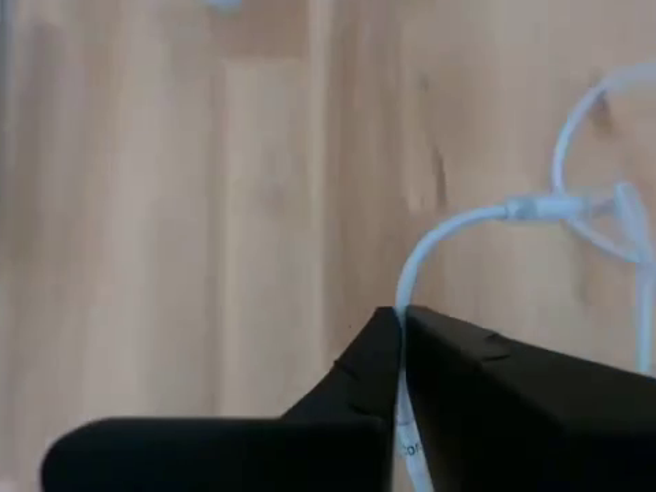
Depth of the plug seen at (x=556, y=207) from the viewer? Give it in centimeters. 17.0 centimeters
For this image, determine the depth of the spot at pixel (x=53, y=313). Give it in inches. 8.3 inches
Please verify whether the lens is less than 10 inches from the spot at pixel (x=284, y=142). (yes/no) yes
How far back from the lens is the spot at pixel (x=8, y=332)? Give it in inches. 8.4 inches
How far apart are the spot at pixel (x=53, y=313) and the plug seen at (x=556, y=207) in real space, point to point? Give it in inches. 8.8 inches
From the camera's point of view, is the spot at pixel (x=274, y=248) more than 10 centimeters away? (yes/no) yes
